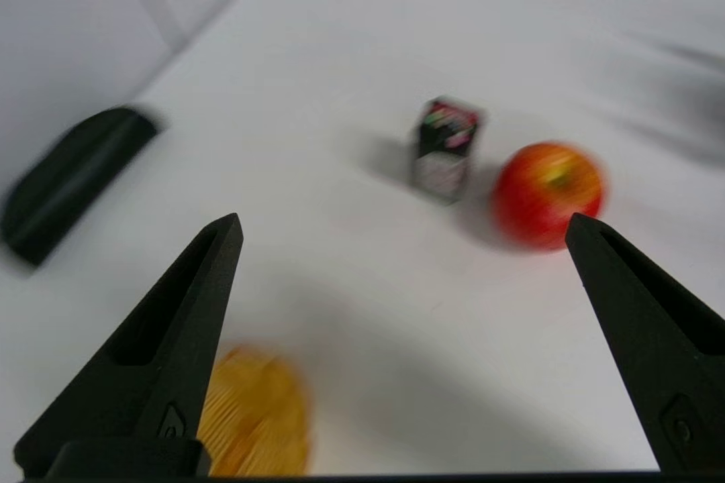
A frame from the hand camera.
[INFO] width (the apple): 7.2 centimetres
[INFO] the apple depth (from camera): 29.9 centimetres
